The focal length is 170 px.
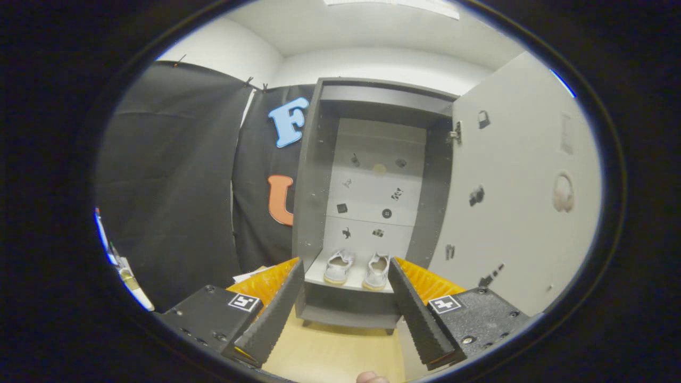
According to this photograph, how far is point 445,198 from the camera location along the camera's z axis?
394 millimetres

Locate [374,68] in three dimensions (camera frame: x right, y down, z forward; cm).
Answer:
(18.3, -94.0, 79.1)

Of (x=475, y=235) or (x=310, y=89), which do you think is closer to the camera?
(x=475, y=235)

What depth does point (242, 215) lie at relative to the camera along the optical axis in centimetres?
84.6

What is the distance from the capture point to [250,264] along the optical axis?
86.5cm

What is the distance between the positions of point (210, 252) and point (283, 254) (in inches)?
17.40

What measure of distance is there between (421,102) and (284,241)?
2.923 feet

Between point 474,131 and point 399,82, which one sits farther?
point 399,82

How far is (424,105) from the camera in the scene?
38.1 cm

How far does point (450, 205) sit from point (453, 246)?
11.1 cm

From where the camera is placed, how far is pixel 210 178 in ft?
2.28

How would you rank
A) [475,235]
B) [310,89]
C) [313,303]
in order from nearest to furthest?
[475,235]
[313,303]
[310,89]

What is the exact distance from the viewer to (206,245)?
689mm

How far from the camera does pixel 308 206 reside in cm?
45.7

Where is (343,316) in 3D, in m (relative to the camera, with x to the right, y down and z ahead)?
(-0.007, 0.456, 0.457)

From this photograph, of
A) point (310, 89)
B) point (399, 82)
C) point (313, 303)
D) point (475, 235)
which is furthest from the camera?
point (310, 89)

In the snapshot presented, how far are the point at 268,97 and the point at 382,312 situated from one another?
1353 millimetres

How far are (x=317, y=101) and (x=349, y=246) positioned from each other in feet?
1.95

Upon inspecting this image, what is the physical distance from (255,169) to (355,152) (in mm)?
542

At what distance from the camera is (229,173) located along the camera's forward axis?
2.598 ft

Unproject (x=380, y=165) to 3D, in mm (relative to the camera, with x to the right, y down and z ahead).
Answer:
(133, -145, 640)

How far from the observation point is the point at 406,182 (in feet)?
2.07
